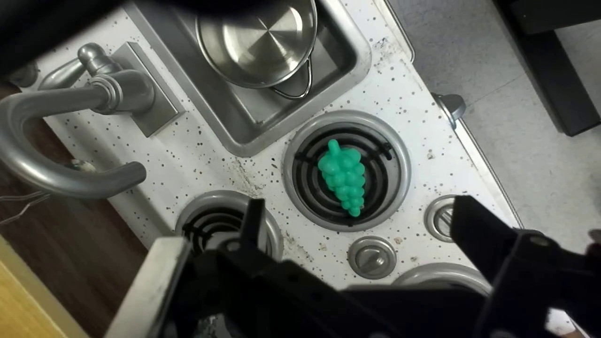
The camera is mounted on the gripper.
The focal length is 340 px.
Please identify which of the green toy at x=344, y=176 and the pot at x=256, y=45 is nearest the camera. green toy
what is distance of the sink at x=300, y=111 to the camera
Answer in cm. 37.3
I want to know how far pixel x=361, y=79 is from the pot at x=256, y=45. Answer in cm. 12.4
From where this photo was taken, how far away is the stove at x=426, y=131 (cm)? 35.7
